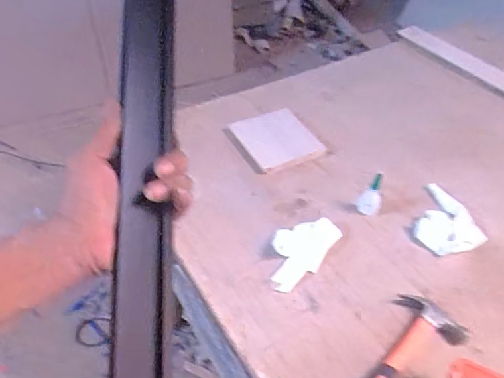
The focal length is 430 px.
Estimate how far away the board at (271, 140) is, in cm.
90.0
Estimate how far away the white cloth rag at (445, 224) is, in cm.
77.2
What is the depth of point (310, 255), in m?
0.708
